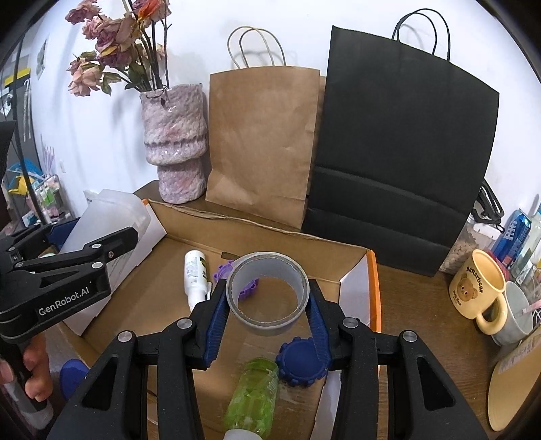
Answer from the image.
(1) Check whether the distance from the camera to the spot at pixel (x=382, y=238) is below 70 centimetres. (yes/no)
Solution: yes
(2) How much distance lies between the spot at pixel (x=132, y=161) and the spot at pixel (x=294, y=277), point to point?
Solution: 65.9 centimetres
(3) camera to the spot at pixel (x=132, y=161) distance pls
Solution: 53.5 centimetres
